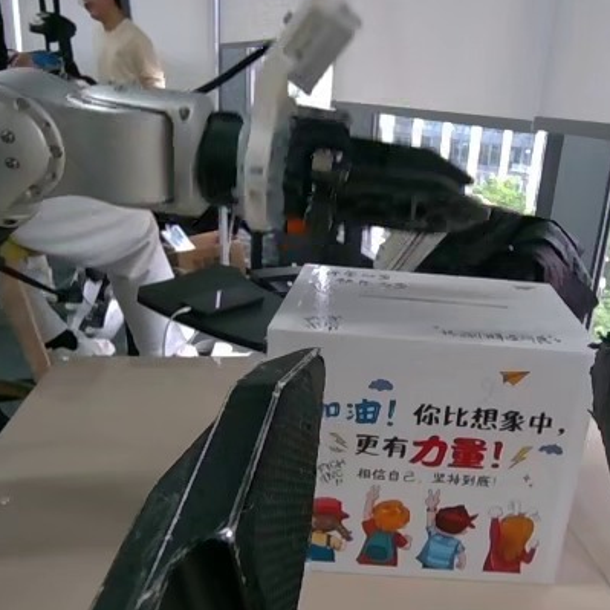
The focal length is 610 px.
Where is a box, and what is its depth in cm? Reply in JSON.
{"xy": [456, 421], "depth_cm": 30.4}
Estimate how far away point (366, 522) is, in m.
0.32
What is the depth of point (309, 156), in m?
0.30
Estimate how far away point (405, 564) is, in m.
0.32
